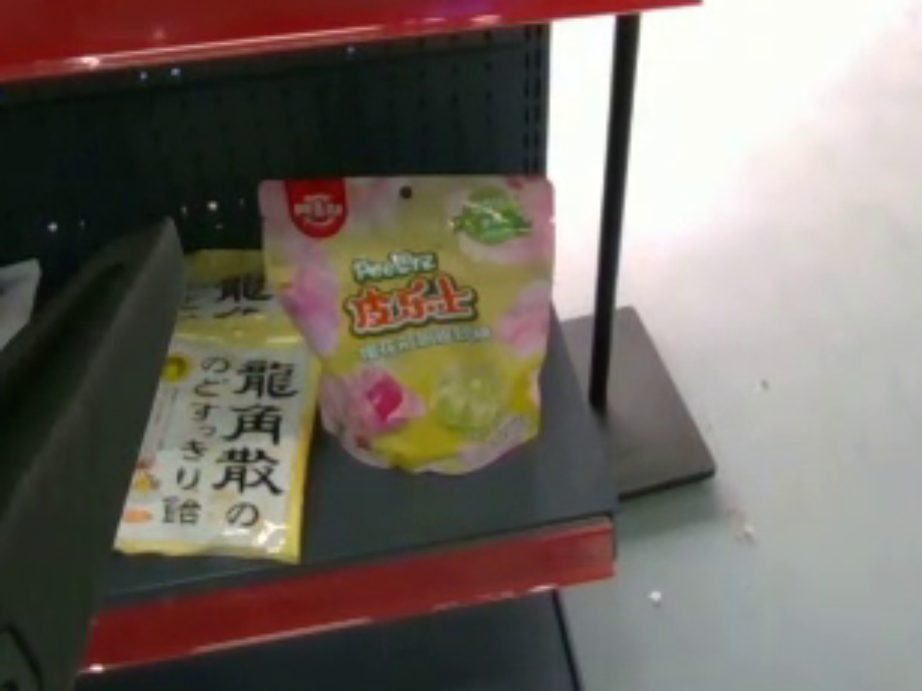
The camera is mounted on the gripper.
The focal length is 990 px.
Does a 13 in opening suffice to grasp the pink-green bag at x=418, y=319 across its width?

yes

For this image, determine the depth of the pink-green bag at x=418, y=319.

It's roughly 59.7 cm from the lens.

